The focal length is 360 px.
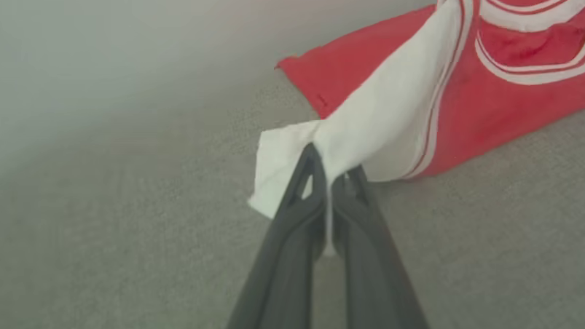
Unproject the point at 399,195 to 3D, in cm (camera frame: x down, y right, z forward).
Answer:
(1.8, 6.3, 20.6)

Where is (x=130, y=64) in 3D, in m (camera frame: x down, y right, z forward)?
(-0.123, -0.196, 0.451)

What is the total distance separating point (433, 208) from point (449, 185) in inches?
0.73

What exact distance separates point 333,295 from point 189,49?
0.370 m

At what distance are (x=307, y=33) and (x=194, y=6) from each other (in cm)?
14.1

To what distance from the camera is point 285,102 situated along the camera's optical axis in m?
0.286

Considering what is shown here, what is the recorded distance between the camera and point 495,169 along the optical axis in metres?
0.202

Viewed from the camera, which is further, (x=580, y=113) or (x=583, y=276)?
(x=580, y=113)

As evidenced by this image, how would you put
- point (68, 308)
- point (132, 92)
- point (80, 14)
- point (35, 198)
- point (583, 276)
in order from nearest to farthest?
1. point (583, 276)
2. point (68, 308)
3. point (35, 198)
4. point (80, 14)
5. point (132, 92)

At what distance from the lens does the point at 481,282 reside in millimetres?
169

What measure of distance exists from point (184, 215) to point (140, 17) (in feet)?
0.927

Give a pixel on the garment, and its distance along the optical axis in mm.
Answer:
[533,65], 227 mm

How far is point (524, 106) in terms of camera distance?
221 mm

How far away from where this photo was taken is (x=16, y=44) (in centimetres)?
40.6

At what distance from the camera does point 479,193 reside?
19.5cm

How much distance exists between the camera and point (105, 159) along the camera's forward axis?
0.290 meters

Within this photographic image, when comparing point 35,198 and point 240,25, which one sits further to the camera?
point 240,25

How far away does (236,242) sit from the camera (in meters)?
0.215
